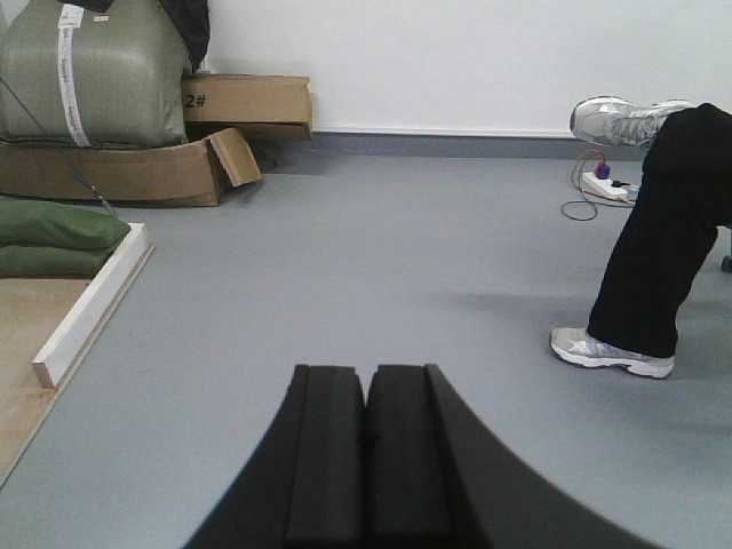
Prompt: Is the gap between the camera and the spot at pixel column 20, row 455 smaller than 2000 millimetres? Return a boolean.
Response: true

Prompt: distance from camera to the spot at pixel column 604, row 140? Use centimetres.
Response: 127.2 centimetres

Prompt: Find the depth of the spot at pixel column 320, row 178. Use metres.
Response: 2.420 metres

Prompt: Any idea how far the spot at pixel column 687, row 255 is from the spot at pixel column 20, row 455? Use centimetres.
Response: 148.0 centimetres

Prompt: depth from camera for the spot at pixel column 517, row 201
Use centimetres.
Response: 226.6 centimetres

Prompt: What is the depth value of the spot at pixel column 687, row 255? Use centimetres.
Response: 124.2 centimetres

